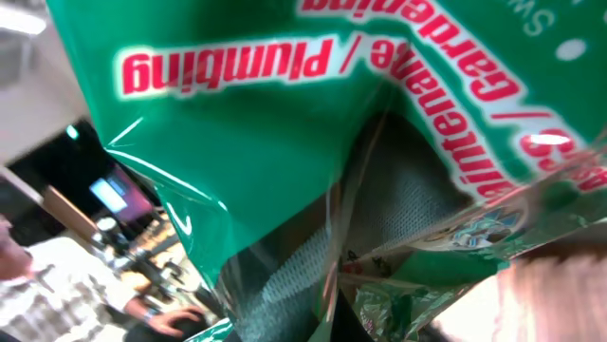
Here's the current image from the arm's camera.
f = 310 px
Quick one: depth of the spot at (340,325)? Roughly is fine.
Close to 6 cm.

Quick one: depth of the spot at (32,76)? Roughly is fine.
Close to 228 cm.

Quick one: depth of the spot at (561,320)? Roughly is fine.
Close to 36 cm.

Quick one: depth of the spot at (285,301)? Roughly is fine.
Close to 7 cm.

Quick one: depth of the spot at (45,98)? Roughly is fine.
Close to 229 cm.

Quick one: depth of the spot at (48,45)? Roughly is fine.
Close to 232 cm.

